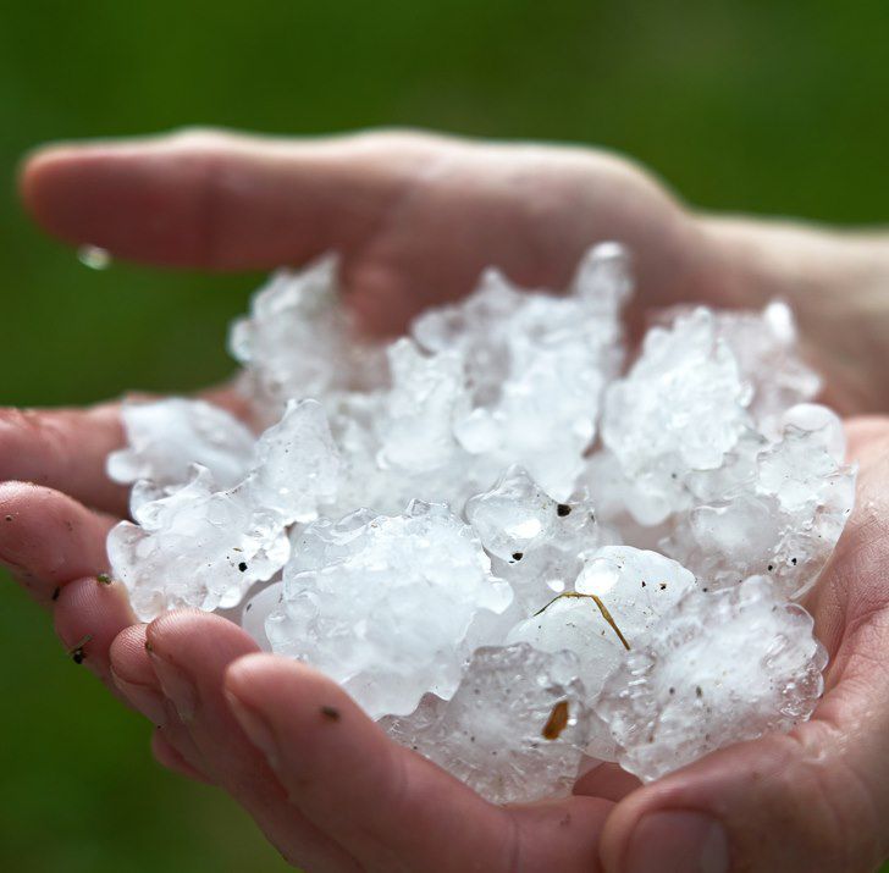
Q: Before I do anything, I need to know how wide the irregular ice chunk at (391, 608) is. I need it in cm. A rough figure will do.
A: 4 centimetres wide.
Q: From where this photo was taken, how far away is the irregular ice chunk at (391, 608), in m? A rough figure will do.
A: 0.28 metres from the camera.
